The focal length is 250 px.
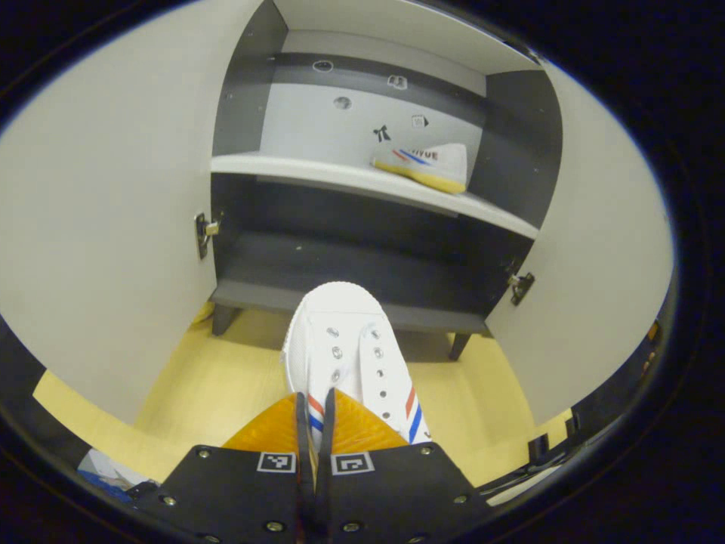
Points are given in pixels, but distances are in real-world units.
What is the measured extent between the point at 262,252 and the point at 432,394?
358 millimetres

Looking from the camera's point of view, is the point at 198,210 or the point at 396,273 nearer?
the point at 198,210

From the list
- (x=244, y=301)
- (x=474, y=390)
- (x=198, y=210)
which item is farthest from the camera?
(x=474, y=390)

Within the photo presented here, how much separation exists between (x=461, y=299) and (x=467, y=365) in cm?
15.2

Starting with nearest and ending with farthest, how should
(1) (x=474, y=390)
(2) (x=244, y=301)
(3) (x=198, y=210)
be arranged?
(3) (x=198, y=210)
(2) (x=244, y=301)
(1) (x=474, y=390)

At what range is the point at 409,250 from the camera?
45.0 cm

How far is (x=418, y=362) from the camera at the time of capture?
1.207ft

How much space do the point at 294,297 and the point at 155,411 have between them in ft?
0.882

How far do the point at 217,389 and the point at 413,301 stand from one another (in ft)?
0.971

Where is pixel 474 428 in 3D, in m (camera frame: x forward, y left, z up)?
(0.264, -0.189, -0.263)

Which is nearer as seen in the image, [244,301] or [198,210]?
[198,210]

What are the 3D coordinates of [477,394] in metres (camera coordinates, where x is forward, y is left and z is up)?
(0.323, -0.206, -0.227)

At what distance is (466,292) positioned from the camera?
1.190 ft

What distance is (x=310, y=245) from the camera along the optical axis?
0.385 metres

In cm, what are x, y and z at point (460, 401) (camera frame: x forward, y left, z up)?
(30.8, -16.7, -22.6)

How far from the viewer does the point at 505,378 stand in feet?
1.178

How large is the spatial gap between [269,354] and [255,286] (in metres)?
0.132

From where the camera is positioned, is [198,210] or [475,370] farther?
[475,370]

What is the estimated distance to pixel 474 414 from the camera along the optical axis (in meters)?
0.288

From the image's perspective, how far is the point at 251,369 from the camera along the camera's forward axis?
28.7cm

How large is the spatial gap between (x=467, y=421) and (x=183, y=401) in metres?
0.408

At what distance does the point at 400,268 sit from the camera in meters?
0.382

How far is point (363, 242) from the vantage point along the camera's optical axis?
0.434m
